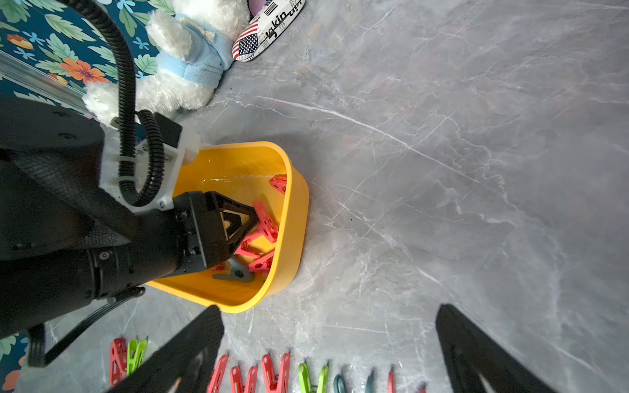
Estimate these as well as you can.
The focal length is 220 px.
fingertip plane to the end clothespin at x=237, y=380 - 2.7 inches
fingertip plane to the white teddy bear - 13.1 inches
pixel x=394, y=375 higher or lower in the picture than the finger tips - Lower
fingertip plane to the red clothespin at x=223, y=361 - 3.4 inches
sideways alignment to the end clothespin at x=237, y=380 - Left by 3.9 inches
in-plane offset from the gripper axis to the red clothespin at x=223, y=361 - Left by 4.7 inches; down by 7.7 inches
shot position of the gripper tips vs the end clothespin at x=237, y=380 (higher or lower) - Higher
